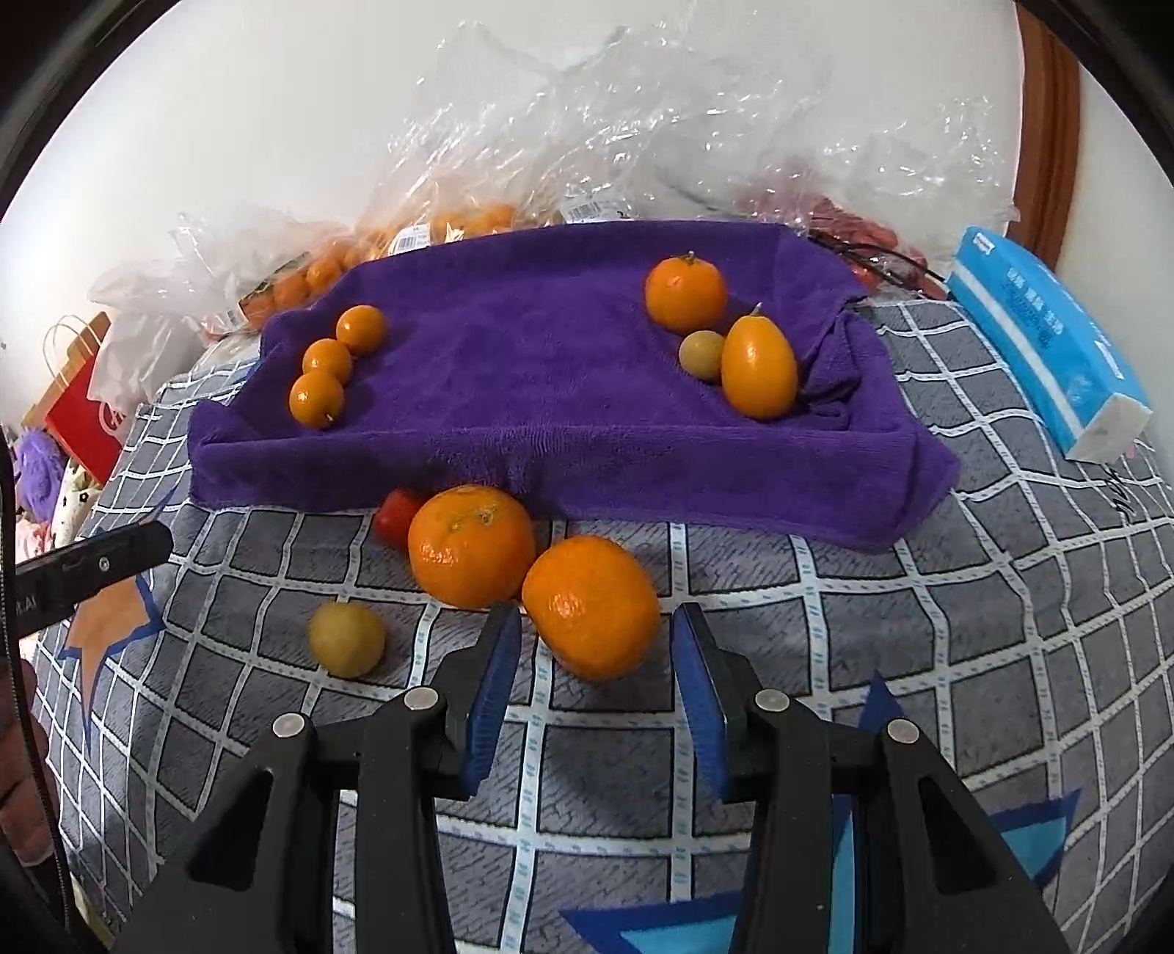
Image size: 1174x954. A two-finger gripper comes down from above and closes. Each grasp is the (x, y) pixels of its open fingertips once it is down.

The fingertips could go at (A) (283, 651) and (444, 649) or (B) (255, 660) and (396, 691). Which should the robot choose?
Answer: A

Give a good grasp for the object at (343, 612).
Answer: [[324, 704], [387, 587]]

